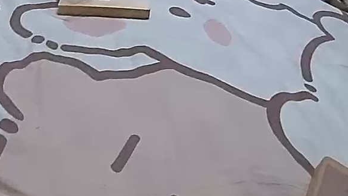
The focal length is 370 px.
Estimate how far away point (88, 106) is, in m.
0.274
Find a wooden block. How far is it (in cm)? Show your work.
Position in the image: (103, 11)
Edge pixels: (58, 6), (150, 11)
Span in pixels = √((150 - 58)² + (11 - 6)²) = 92 px
True span ≈ 9.8 cm
Depth = focal length × true span / span in pixels = 370 × 9.8 / 92 = 39.4 cm
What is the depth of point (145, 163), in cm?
24.1
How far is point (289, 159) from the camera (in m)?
0.259
